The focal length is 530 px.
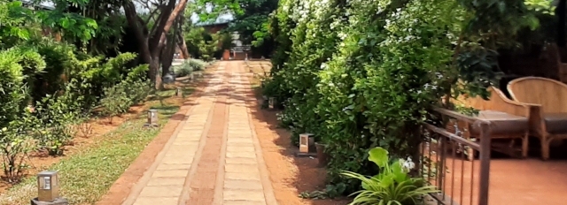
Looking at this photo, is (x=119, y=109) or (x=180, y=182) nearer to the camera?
(x=180, y=182)

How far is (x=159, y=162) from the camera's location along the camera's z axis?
20.8 ft

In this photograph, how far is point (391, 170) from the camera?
13.5ft

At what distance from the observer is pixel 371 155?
4254 millimetres

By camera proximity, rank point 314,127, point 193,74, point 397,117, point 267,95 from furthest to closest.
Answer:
point 193,74
point 267,95
point 314,127
point 397,117

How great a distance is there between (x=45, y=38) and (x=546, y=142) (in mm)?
7972

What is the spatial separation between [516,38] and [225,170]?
3.30 m

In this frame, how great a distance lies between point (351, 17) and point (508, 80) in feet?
12.1

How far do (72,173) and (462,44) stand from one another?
397 cm

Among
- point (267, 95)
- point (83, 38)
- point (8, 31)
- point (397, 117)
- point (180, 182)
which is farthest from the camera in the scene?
point (267, 95)

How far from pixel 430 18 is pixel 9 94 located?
5.63 metres

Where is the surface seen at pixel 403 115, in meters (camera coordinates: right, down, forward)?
(0.85, 0.09, 4.30)

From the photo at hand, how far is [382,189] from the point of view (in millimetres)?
4034

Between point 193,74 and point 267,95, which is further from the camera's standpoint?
point 193,74

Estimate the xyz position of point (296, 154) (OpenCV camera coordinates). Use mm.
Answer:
(121, 678, 7242)

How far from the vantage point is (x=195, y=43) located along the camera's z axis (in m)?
34.6

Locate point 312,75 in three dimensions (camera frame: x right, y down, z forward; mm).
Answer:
(319, -348, 6934)

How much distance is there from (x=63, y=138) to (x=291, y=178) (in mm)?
3249

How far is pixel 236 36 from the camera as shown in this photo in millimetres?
38621

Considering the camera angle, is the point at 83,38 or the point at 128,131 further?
the point at 83,38

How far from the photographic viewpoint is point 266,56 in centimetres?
3164

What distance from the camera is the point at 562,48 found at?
8840 mm

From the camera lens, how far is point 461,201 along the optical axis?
372 cm
